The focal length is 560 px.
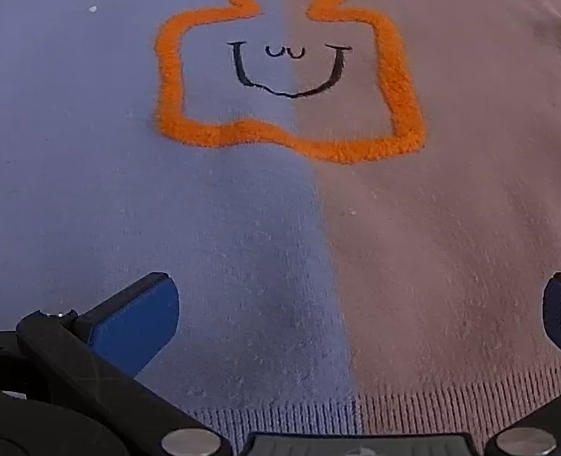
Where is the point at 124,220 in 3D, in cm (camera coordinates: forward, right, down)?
(23.0, -6.4, -0.2)

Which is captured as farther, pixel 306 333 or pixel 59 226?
pixel 59 226

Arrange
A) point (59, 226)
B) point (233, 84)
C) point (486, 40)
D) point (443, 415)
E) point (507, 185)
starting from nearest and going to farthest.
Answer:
point (443, 415)
point (59, 226)
point (507, 185)
point (233, 84)
point (486, 40)

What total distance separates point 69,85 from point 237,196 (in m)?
0.117

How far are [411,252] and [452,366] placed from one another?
0.171ft

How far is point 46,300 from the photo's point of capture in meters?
0.208

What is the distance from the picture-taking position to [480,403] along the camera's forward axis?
0.630ft

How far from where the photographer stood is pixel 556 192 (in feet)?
0.824

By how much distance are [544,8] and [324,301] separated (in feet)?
0.933

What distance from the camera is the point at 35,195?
236 mm

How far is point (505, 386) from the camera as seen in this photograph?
0.643 feet

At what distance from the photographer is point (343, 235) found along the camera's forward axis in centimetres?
23.3

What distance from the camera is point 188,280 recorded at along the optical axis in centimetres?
21.6

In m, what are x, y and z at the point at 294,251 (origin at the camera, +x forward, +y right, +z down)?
(0.221, 0.005, 0.009)

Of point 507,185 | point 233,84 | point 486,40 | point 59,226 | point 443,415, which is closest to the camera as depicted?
point 443,415

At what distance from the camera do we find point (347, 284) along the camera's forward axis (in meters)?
0.220

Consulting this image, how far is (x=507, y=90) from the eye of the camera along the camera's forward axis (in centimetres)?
29.3

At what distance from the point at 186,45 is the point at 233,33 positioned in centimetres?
2.9

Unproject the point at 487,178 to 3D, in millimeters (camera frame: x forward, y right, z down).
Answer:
(255, 97, -22)

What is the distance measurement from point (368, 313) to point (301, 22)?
0.190m

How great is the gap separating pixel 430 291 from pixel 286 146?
3.55 inches

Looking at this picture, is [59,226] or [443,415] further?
[59,226]

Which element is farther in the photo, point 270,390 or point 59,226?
point 59,226
